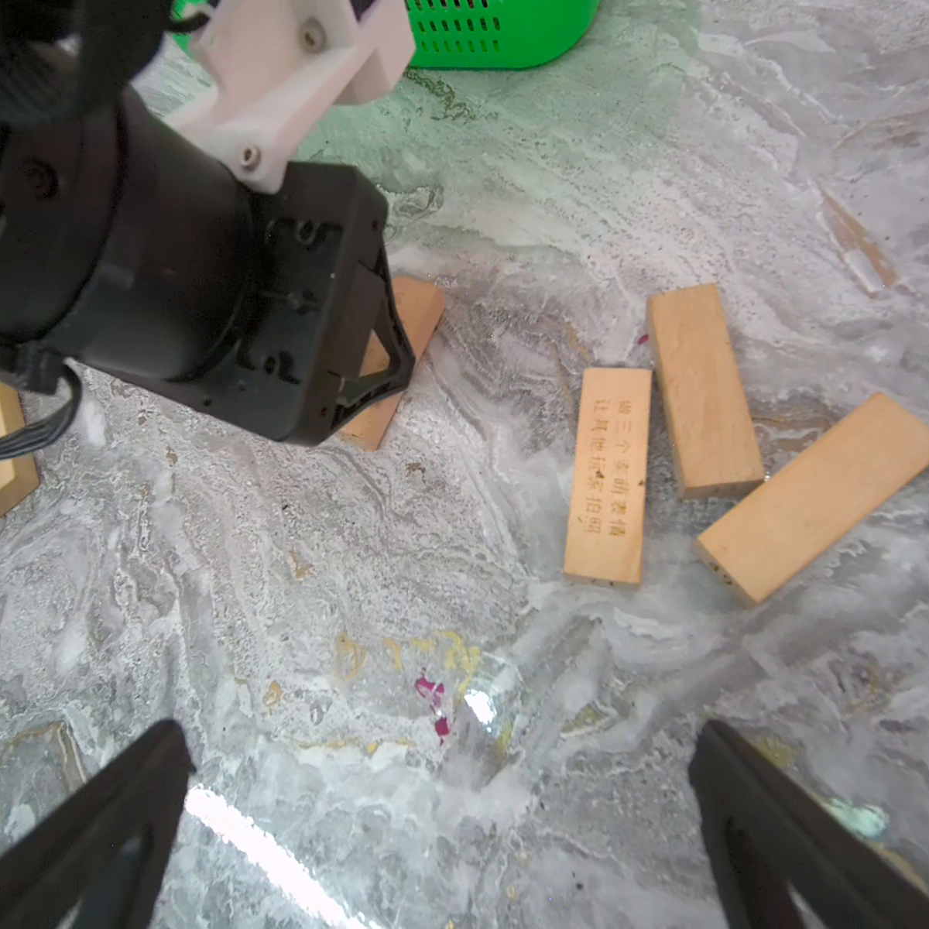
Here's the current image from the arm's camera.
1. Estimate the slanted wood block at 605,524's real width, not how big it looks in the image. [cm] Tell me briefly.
I'd estimate 2.4 cm.
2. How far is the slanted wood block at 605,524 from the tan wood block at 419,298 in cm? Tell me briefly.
Looks like 12.5 cm.
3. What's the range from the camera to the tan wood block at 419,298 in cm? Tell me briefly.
23.9 cm or so.
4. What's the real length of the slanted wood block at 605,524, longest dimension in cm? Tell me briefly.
close to 7.5 cm
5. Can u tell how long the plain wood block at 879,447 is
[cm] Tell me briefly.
Probably 7.7 cm.
